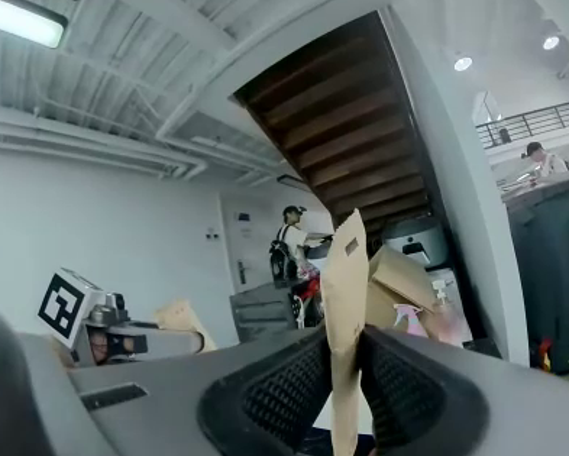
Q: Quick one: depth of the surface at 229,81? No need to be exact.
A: 156 centimeters from the camera.
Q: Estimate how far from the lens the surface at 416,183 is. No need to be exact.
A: 215 centimeters, roughly.
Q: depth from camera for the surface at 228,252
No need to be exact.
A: The depth is 306 centimeters.
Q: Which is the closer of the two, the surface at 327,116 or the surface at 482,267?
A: That's the surface at 482,267.
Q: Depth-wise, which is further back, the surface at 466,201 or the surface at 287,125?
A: Farther: the surface at 287,125
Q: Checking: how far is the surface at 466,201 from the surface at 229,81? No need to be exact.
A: Around 188 centimeters, point to point.
